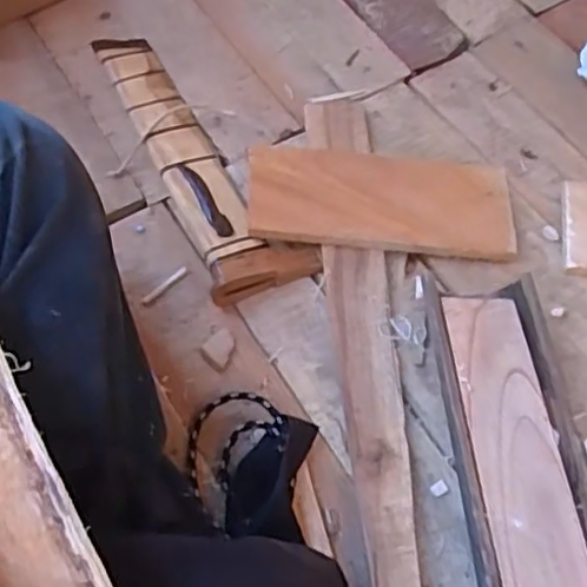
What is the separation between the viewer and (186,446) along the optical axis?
0.576m

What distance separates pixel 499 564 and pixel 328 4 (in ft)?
1.985

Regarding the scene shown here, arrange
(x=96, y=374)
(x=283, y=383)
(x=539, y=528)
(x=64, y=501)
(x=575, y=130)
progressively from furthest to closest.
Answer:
(x=575, y=130) > (x=283, y=383) > (x=539, y=528) > (x=96, y=374) > (x=64, y=501)

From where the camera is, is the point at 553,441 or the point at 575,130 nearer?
the point at 553,441

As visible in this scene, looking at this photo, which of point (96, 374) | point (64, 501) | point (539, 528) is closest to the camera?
point (64, 501)

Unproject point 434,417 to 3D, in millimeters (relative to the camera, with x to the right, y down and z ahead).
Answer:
(113, 98, 595)

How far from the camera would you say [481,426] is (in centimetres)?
53.4

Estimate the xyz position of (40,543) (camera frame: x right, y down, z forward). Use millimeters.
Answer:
(-103, 101, 310)

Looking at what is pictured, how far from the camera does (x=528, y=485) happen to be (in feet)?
1.683

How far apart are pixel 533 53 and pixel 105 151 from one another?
0.468m

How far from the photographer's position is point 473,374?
55.4 cm

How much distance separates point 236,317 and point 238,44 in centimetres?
33.3

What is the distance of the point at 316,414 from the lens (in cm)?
59.4

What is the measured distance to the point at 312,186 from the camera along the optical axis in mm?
645

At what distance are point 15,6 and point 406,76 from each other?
1.420ft

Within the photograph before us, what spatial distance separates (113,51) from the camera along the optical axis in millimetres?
763

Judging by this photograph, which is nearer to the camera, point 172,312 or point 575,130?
point 172,312

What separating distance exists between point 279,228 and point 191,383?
5.92 inches

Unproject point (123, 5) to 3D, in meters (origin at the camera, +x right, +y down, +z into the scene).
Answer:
(-0.193, -0.326, 0.804)

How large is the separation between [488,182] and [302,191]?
7.06 inches

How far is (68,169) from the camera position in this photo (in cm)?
40.7

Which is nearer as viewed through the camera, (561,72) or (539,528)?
(539,528)

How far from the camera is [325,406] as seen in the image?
598 millimetres
